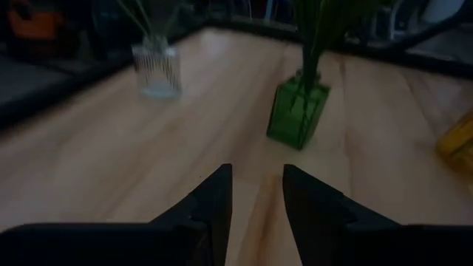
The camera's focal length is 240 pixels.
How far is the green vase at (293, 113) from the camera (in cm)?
30.4
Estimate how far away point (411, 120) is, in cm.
39.4
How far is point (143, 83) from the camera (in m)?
0.361
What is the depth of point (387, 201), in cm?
25.2
